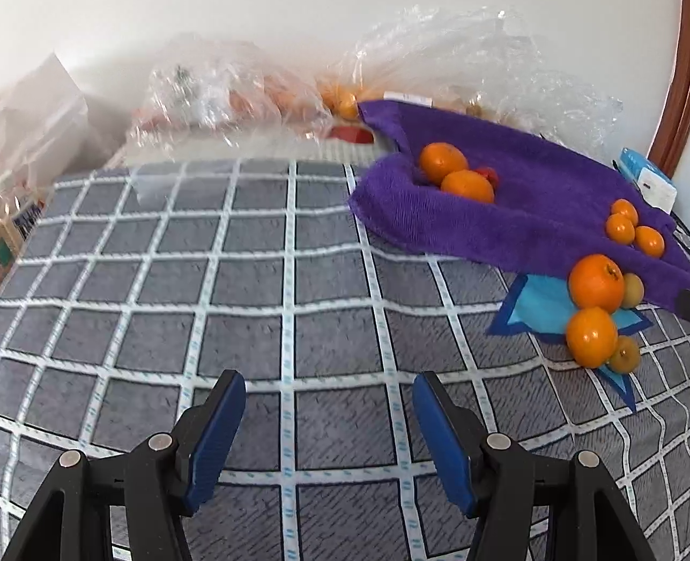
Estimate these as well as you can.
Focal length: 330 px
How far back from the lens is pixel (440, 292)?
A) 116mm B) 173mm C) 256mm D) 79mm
B)
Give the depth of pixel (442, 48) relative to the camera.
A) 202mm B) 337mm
B)
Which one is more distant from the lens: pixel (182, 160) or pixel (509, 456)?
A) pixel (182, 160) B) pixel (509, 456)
A)
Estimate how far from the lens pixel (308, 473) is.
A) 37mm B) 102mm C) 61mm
B)
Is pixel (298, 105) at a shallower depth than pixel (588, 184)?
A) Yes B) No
A)
